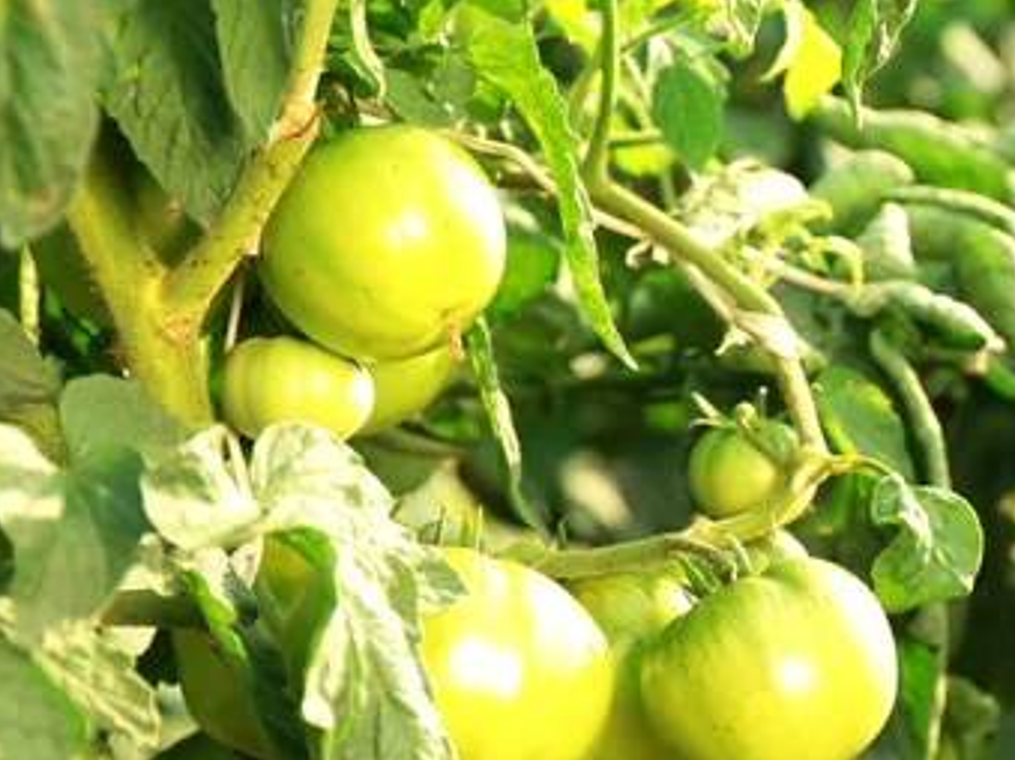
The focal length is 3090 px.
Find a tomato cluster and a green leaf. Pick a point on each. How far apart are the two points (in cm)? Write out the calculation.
Tomato cluster: pixel (369, 282), depth ≈ 79.4 cm
Green leaf: pixel (558, 148), depth ≈ 82.1 cm
Difference across the image ≈ 6.0 cm
Depth difference = 82.1 − 79.4 = 2.7 cm
Distance = √(difference across the image² + depth difference²) = √(6.0² + 2.7²) = 6.6 cm
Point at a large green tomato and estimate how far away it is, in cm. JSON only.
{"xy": [516, 686], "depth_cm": 78.3}
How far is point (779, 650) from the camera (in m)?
0.811
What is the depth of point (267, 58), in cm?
73.5
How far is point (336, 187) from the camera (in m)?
0.791
